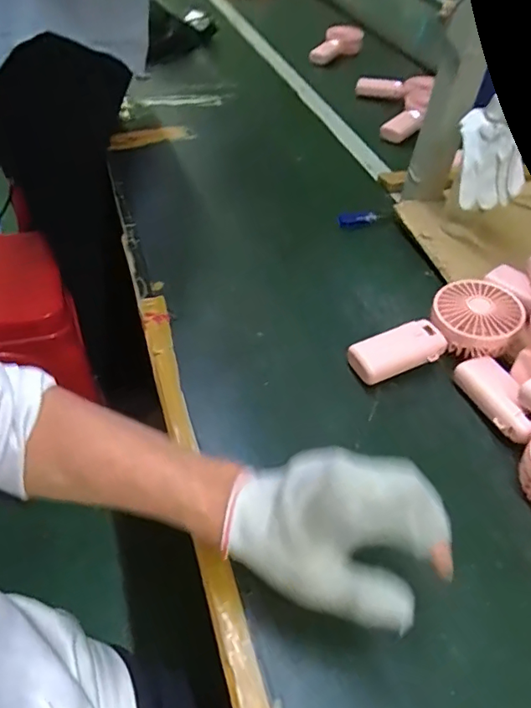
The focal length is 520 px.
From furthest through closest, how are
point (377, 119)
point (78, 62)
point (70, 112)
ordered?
point (377, 119) → point (70, 112) → point (78, 62)

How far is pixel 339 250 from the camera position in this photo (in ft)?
2.133

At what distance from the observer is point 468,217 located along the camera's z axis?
646mm

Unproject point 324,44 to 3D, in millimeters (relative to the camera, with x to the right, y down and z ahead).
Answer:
(126, -662, 1116)

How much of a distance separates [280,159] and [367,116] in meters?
0.377

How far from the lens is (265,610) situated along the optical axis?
0.350 metres

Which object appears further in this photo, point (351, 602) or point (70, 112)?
point (70, 112)

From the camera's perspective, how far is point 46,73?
70.2 centimetres

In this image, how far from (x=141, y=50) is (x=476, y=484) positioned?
2.468ft

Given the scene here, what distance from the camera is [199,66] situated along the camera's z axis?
107.1 centimetres

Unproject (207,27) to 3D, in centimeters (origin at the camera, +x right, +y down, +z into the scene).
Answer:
(-12.3, -69.2, 110.4)

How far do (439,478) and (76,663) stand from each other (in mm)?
324

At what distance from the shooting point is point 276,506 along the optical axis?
317 mm

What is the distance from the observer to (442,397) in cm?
50.3

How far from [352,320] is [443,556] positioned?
1.019ft

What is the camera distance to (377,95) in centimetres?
103.0

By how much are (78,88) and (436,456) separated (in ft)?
2.412

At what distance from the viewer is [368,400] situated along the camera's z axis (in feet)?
1.621

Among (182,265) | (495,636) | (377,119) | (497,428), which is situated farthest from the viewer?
(377,119)

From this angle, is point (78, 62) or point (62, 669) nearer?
point (62, 669)

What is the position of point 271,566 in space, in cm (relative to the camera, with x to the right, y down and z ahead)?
(0.4, 12.7, 31.1)

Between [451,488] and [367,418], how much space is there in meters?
0.092

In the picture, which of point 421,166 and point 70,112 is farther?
point 70,112
